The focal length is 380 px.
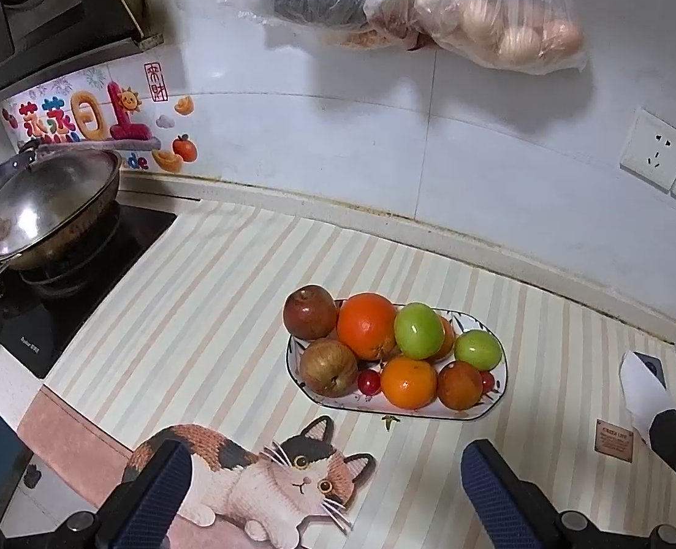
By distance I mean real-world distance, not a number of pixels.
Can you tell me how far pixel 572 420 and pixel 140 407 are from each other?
22.44 inches

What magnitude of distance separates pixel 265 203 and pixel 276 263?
0.148m

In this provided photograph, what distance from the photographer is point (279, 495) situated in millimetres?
346

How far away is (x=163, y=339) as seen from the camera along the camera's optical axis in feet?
1.603

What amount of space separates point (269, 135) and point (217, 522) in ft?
1.812

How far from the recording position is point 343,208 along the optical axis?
0.620 m

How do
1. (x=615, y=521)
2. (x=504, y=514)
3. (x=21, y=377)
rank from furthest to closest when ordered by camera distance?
(x=21, y=377) > (x=615, y=521) > (x=504, y=514)

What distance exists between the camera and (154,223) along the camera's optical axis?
0.674 metres

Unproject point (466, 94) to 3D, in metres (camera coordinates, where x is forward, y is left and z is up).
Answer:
(0.419, -0.161, 0.234)

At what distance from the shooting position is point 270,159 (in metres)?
0.612

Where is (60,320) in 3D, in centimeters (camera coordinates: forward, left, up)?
(51.1, 47.0, -5.7)

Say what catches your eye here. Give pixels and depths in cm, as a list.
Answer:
- cat-shaped mat (273, 483): 35.6 cm
- oval white plate (495, 396): 40.2 cm
- wok (45, 217): 45.1 cm

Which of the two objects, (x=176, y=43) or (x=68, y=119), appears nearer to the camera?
(x=176, y=43)

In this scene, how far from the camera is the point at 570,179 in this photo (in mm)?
431

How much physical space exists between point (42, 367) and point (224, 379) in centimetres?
32.3

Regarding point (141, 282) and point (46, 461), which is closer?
point (46, 461)

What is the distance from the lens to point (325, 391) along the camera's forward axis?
1.286 feet

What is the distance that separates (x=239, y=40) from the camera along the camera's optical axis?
464mm
